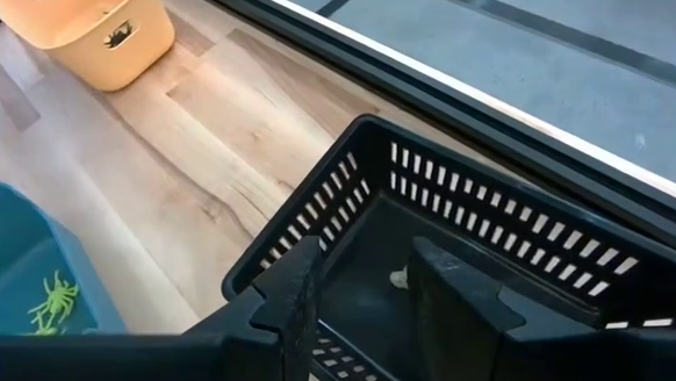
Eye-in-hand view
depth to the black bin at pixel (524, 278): 18.9 cm
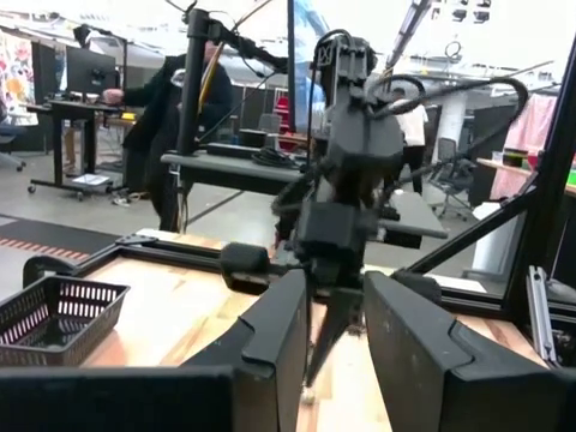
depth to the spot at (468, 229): 64.9 cm
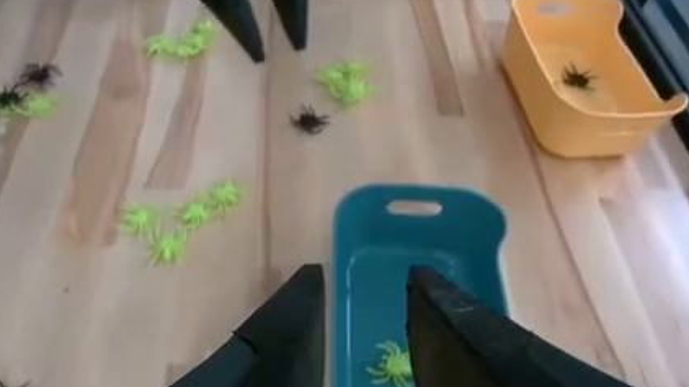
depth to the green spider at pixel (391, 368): 30.8 cm
